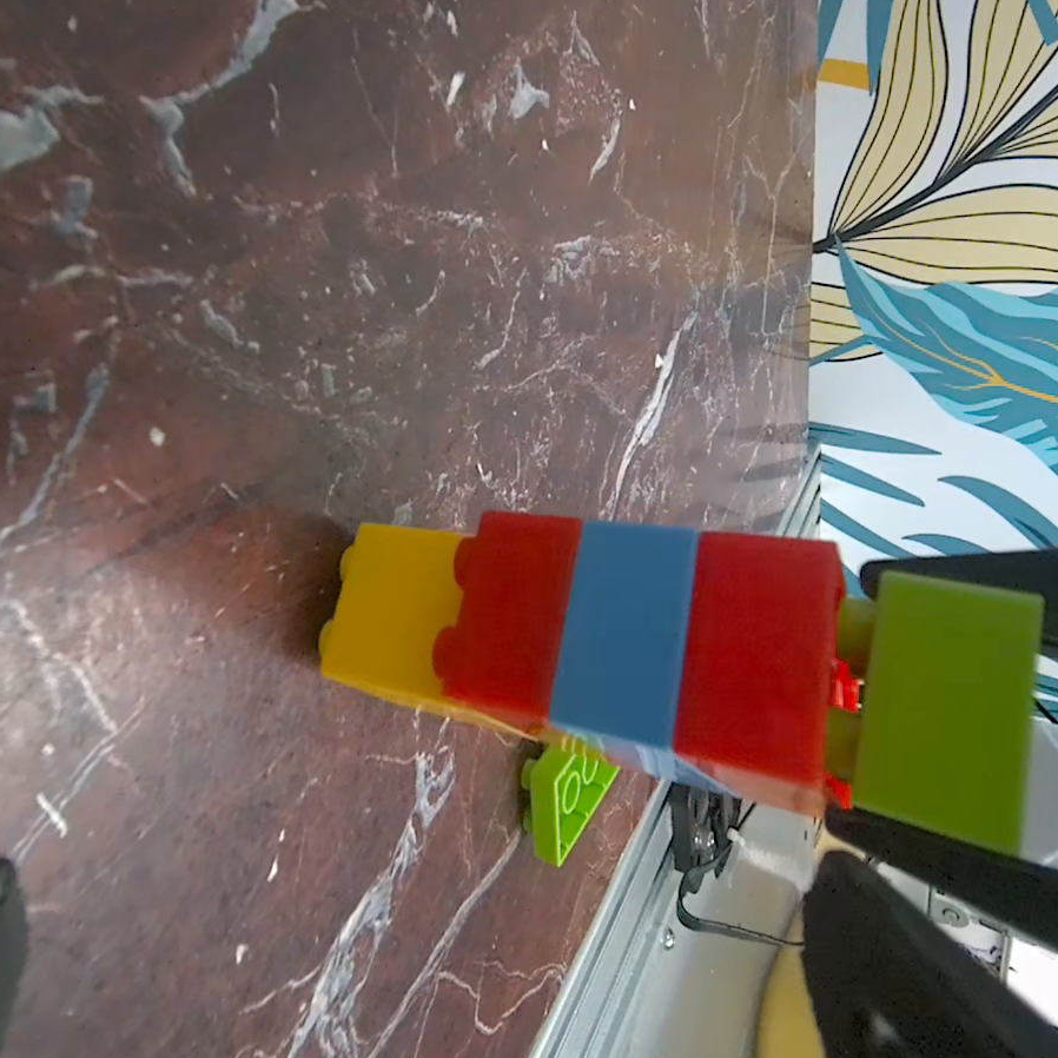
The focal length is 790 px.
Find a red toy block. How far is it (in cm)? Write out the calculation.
Pixel: (491, 654)
Edge pixels: (460, 608), (562, 626)
Apparent size = sqrt((562 - 460)^2 + (626 - 608)^2) = 104 px
True size ≈ 1.9 cm
Depth = focal length * true size / apparent size = 790 * 1.9 / 104 = 14.4 cm
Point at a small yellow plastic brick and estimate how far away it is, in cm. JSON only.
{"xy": [397, 595], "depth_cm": 15.9}
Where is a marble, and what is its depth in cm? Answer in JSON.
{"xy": [5, 178], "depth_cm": 11.2}
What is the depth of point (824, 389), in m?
0.694
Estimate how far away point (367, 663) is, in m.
0.158
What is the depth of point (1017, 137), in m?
0.562
